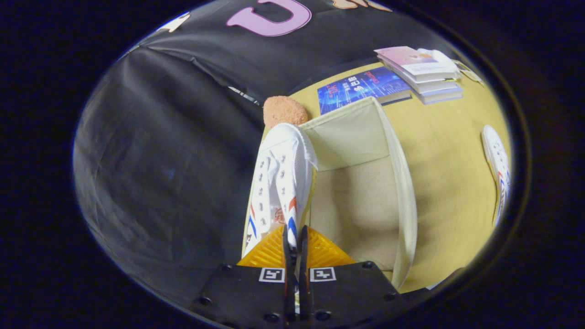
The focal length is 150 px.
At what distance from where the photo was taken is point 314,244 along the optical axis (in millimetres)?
105

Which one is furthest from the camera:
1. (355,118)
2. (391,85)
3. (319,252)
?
(391,85)

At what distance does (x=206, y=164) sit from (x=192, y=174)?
7.6cm

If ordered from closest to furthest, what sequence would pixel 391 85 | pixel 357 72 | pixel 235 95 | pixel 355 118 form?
pixel 355 118 < pixel 391 85 < pixel 357 72 < pixel 235 95

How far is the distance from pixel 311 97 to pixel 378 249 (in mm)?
581

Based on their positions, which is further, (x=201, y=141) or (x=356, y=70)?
(x=201, y=141)

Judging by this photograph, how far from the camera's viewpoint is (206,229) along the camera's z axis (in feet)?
1.556

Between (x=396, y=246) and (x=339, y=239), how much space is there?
0.386 ft

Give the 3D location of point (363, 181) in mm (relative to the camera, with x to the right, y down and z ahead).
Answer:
(132, 24, 274)

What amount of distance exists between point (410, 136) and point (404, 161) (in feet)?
0.745

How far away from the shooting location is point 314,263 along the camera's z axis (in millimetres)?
80

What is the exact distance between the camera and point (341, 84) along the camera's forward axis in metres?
0.380

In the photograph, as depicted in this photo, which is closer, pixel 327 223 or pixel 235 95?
pixel 327 223

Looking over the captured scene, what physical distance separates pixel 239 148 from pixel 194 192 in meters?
0.297

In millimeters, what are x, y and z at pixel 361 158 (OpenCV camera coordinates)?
(124, -27, 267)

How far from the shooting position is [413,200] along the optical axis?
0.085m

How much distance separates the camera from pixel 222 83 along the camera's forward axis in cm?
56.2

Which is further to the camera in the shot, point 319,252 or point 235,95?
point 235,95

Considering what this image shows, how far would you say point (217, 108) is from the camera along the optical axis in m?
0.553

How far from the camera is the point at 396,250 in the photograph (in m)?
0.182

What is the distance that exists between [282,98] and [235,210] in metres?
0.528

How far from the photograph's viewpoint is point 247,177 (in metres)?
0.646

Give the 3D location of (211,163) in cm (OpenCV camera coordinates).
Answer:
(-33.9, -3.2, 53.7)
